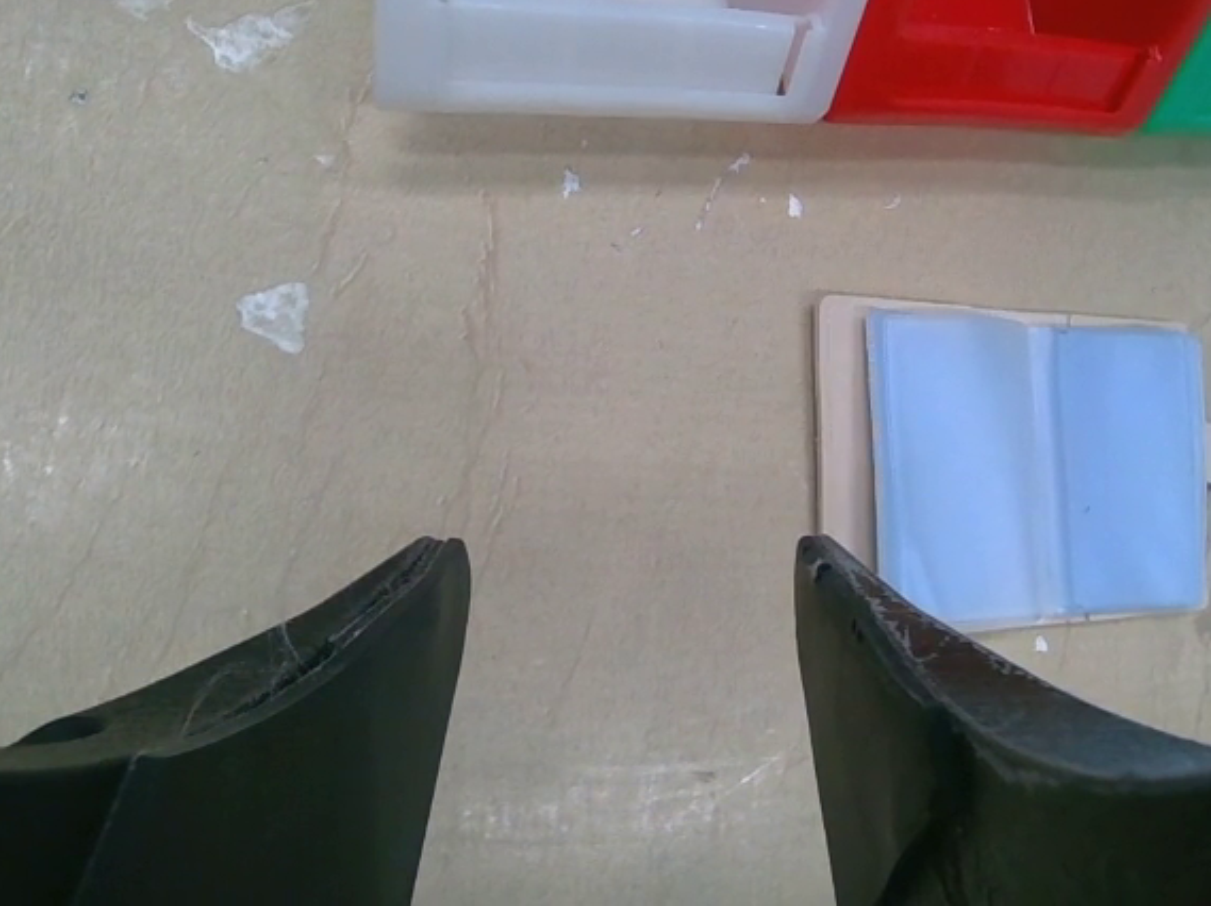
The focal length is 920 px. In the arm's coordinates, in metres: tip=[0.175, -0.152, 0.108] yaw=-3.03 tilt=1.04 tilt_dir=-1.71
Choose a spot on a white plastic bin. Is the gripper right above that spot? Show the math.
White plastic bin: at (565, 3)
Spot straight below the gripper: (501, 554)
Offset right in the image ≈ -0.001 m
Offset up in the image ≈ 0.126 m
Image right, in the arm's axes = (cos(yaw), sin(yaw)) = (cos(-3.03), sin(-3.03)) = (-0.994, -0.111)
Image up, in the arm's axes = (-sin(yaw), cos(yaw)) = (0.111, -0.994)
Move = offset right × image right + offset up × image up = -0.001 × (-0.994, -0.111) + 0.126 × (0.111, -0.994) = (0.015, -0.125) m
New position = tip + move = (0.175, -0.152) + (0.015, -0.125) = (0.190, -0.277) m
Distance to move = √(0.015² + (-0.125)²) = 0.126 m
Lined up (within 0.02 m)? 0.126 ≥ 0.02, so no
